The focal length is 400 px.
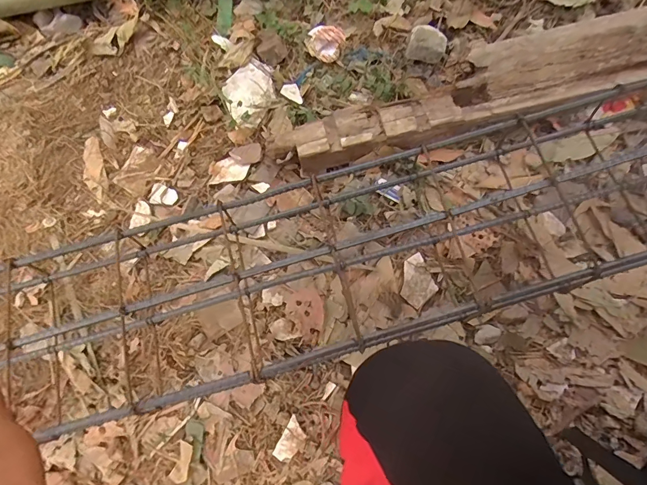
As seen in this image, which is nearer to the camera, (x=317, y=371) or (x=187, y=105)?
(x=317, y=371)

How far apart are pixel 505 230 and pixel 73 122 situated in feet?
2.72

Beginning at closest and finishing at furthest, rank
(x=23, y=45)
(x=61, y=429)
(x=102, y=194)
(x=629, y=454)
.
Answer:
(x=61, y=429)
(x=629, y=454)
(x=102, y=194)
(x=23, y=45)

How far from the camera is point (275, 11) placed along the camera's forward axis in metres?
0.81

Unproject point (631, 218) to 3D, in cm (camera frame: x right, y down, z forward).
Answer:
(53.1, -4.2, 68.5)

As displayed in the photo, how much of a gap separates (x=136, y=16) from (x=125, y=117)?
0.659 ft

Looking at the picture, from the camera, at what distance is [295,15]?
80.6 centimetres

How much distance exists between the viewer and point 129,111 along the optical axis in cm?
77.7

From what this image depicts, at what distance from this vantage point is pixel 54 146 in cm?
75.9

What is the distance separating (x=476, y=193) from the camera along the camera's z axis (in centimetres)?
71.2

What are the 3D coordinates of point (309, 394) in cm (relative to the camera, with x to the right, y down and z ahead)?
(-2.1, 23.7, 61.8)

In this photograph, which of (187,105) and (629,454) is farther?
(187,105)

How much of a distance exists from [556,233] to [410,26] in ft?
1.56

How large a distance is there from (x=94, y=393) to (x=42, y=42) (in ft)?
2.34

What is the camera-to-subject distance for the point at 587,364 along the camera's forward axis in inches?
24.15

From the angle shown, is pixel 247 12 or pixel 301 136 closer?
pixel 301 136

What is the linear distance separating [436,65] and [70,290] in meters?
0.79

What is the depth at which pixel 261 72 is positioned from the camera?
30.11 inches

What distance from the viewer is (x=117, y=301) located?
68.0cm

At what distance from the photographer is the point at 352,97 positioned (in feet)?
2.56

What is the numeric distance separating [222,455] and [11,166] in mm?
648

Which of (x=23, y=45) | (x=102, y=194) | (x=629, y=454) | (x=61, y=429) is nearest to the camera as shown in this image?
(x=61, y=429)

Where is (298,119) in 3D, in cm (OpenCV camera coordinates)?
(-4.8, -23.3, 75.6)
